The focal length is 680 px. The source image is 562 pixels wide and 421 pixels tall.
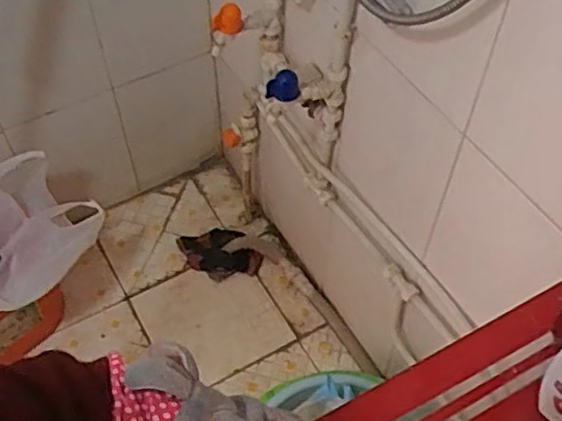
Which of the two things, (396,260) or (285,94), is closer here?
(285,94)

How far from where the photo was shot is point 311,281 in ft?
5.008

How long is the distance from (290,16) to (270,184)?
0.536 meters

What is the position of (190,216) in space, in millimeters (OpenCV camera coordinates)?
(-217, 14, 1613)

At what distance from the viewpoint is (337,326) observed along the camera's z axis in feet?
4.844

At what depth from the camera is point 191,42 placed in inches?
51.56

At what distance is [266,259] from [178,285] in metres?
0.208

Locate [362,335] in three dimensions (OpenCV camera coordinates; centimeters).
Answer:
(16.6, 25.3, 138.3)

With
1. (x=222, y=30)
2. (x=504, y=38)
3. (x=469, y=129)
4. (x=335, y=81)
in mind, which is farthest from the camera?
(x=222, y=30)

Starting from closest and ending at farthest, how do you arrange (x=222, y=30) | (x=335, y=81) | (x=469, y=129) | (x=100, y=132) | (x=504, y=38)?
1. (x=504, y=38)
2. (x=469, y=129)
3. (x=335, y=81)
4. (x=222, y=30)
5. (x=100, y=132)

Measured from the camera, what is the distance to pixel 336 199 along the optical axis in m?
1.224

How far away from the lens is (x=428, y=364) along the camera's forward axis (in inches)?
26.01

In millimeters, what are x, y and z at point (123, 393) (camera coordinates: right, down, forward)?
(-94, 109, 400)

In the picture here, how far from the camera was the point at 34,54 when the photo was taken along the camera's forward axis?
1.259 m

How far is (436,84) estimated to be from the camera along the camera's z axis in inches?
33.51

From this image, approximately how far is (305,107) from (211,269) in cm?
59.3

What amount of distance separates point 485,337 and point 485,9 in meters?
0.338

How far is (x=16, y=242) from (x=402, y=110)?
752 mm

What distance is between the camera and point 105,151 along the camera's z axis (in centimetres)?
145.0

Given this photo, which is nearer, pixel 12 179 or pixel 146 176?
pixel 12 179

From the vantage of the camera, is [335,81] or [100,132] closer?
[335,81]

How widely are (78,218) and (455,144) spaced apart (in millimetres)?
751

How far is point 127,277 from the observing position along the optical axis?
151.1 centimetres
